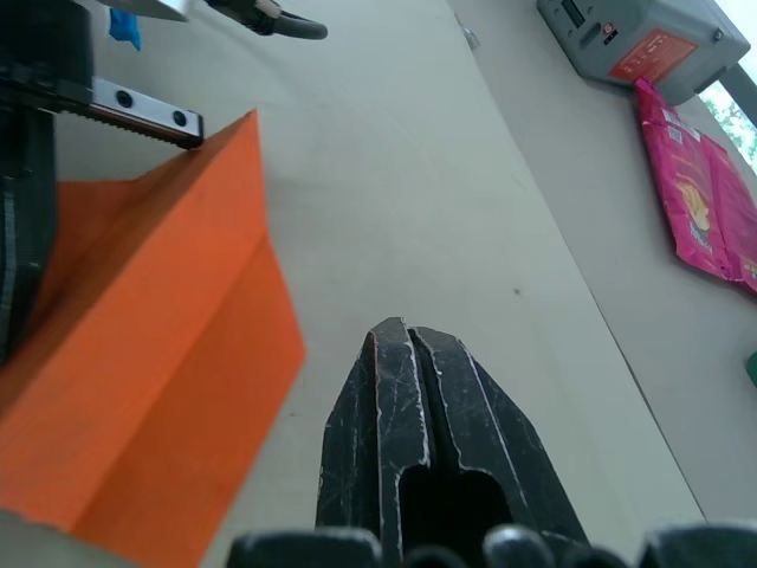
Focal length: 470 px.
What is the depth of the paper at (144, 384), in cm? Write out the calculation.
Actual size ≈ 13.1 cm
Edge pixels: (92, 542), (233, 123)
Size in pixels = √((233 - 92)² + (542 - 123)²) = 442 px
Distance = focal length · actual size / size in pixels = 470 · 13.1 / 442 = 13.9 cm
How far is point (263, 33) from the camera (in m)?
0.192
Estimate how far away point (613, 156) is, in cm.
41.0
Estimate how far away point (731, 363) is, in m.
0.338
